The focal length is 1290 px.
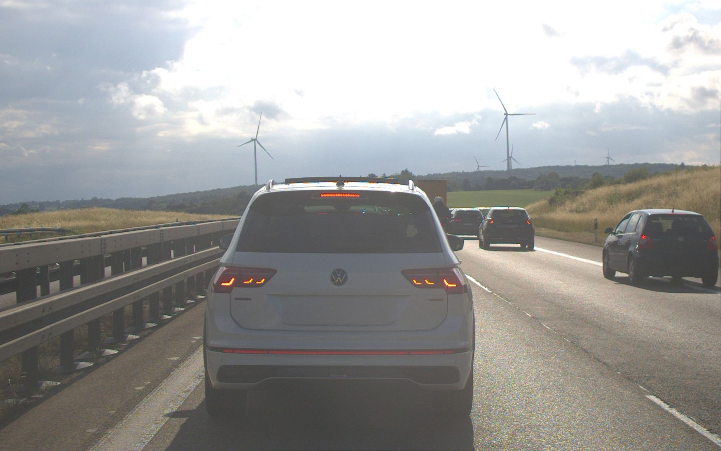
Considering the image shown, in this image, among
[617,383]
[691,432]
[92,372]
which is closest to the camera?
[691,432]

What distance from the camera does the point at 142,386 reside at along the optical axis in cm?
1058

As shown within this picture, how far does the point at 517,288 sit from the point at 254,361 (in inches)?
597

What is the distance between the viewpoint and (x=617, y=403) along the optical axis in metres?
9.77

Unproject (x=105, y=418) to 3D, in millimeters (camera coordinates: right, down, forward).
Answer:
(-1770, 1376, 9009)

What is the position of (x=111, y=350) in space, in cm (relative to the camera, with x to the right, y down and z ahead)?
(-271, 141, 1411)

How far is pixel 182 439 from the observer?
8.24 m

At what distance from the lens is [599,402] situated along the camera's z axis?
9.76 m

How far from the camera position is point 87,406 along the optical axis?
31.4ft

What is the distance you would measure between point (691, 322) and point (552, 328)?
2137mm

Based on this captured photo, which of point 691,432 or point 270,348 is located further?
point 691,432

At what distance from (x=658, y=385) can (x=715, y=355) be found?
2.41 m

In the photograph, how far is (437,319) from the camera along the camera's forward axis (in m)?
7.99

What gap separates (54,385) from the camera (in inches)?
425

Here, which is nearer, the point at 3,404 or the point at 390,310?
the point at 390,310

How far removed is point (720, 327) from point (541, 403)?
21.4 ft

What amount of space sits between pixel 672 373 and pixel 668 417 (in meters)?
2.54

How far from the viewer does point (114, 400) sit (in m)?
9.84

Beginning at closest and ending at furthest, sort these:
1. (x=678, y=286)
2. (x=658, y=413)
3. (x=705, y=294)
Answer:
(x=658, y=413) → (x=705, y=294) → (x=678, y=286)

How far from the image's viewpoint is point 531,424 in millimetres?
8849

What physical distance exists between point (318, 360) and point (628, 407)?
282 centimetres

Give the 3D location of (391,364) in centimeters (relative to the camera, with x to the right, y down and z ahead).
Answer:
(21, 88, 792)

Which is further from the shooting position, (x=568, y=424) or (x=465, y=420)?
(x=568, y=424)
